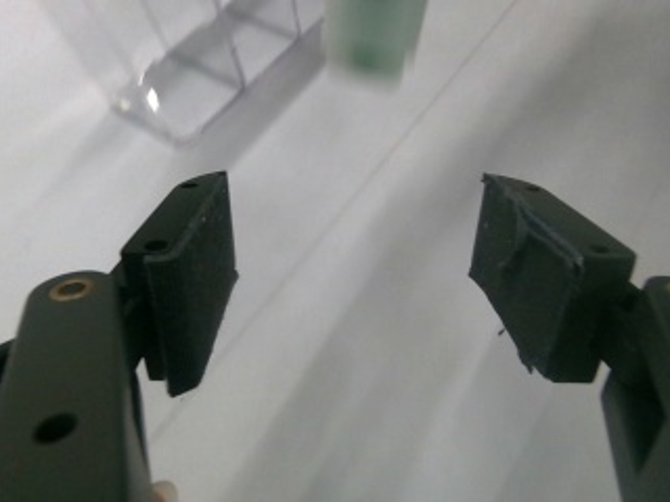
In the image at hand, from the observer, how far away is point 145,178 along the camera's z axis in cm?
19.7

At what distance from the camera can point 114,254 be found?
0.179 m

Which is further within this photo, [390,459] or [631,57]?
[631,57]

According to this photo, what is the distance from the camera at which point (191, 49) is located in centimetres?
23.2

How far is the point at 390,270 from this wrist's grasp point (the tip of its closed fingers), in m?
0.060

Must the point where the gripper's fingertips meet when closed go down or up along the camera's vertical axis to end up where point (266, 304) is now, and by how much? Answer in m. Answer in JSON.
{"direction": "down", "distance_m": 0.024}

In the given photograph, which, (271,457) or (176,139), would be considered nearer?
(271,457)

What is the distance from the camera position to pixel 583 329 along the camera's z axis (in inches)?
3.21

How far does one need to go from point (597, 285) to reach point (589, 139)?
12.8 cm

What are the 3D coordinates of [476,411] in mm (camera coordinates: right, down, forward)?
(43, 48, 138)

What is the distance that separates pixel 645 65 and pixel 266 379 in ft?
0.669

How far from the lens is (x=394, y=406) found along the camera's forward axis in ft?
0.463

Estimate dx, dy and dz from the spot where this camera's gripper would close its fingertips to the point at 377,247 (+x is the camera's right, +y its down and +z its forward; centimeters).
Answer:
(1.4, 0.3, 6.1)

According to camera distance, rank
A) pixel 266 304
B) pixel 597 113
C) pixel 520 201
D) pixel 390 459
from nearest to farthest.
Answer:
pixel 520 201 < pixel 390 459 < pixel 266 304 < pixel 597 113

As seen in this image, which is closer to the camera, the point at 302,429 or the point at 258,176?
the point at 302,429

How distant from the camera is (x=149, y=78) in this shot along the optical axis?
0.744ft

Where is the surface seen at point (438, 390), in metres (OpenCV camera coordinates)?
(0.032, 0.043, 0.142)

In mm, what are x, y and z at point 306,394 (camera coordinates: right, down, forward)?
(-9, 46, 146)

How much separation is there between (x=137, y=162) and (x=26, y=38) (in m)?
0.138

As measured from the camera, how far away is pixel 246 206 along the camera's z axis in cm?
18.4

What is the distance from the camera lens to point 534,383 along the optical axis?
14.0cm

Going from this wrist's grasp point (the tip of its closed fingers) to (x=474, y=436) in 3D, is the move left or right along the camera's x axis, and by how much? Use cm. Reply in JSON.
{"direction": "right", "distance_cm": 3.9}

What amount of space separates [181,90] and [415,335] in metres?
0.160

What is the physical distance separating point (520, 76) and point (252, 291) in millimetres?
149

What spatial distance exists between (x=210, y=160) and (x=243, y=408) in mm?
108

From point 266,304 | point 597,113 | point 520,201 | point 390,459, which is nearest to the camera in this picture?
point 520,201

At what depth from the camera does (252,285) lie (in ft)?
0.546
